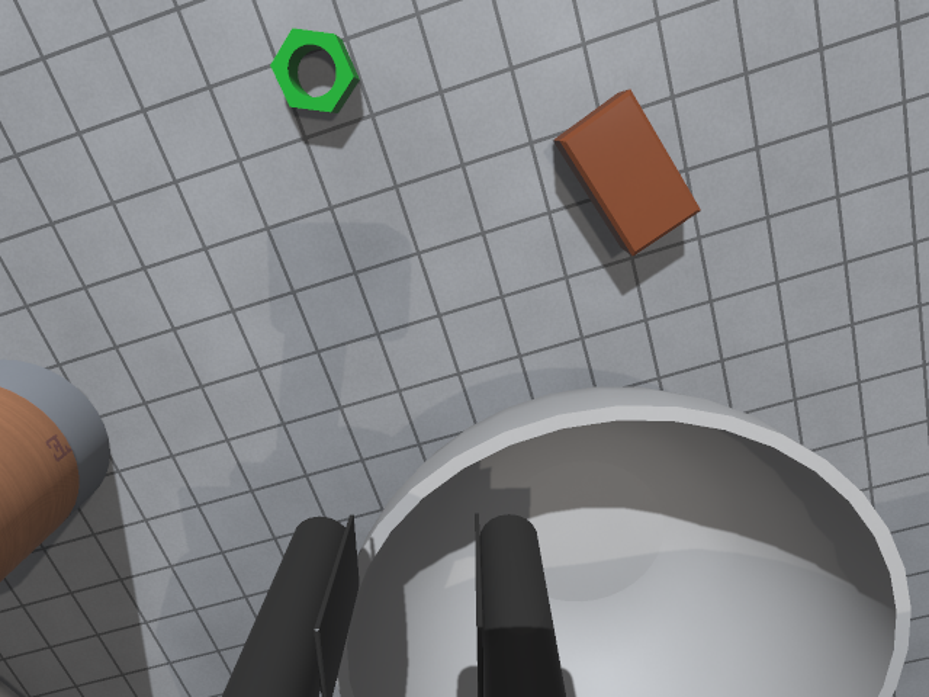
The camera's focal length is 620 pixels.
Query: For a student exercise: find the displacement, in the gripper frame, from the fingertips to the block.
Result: Right: 4.5cm, up: 6.3cm, forward: 5.0cm.
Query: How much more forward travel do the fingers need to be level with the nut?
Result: Around 5.8cm.
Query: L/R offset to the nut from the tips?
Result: Left: 3.0cm.
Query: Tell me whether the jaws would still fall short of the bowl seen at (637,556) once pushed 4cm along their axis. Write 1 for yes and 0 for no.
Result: 1
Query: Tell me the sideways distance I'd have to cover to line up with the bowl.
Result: Right: 6.0cm.
